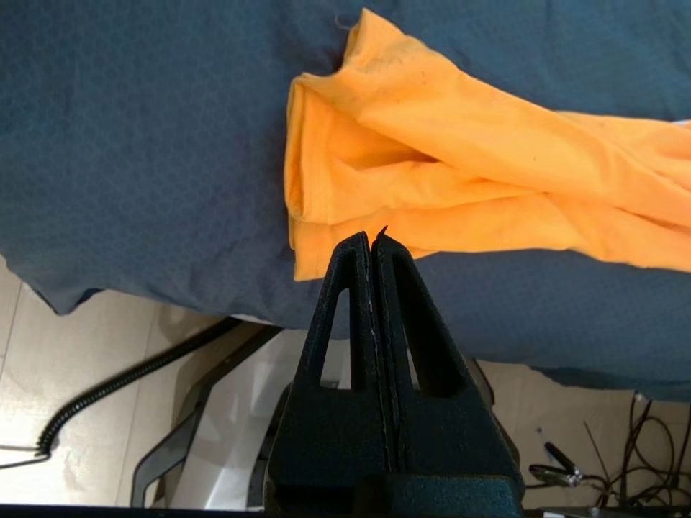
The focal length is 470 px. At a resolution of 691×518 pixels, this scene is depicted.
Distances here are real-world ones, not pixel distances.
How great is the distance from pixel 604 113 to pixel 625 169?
2.39 inches

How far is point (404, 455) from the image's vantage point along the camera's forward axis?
2.89 inches

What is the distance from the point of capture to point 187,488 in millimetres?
582

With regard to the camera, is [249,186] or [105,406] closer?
[249,186]

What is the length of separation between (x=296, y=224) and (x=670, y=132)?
30.5 cm

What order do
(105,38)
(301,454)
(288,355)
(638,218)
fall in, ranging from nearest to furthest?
(301,454) < (105,38) < (638,218) < (288,355)

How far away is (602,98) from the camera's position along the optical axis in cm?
35.5

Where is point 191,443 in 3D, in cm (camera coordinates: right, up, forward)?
(-20.3, -24.4, 59.8)

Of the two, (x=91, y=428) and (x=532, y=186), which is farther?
(x=91, y=428)

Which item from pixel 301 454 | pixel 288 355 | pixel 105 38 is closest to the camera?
pixel 301 454

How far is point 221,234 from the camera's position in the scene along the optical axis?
0.284 metres

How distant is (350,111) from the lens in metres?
0.258

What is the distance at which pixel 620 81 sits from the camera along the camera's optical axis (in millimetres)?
364

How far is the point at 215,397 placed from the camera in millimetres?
611

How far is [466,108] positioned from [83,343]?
75.1 cm

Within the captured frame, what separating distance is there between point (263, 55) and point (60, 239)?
0.163m

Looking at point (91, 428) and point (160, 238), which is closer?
point (160, 238)

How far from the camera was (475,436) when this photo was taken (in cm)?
7.7

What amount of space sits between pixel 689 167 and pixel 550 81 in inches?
5.76

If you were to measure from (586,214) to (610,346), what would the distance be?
0.468ft

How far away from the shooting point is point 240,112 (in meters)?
0.264

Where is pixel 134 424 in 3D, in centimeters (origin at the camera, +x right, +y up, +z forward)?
(-37.6, -29.6, 80.4)

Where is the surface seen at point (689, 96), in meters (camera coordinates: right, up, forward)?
(0.289, 0.136, 0.401)
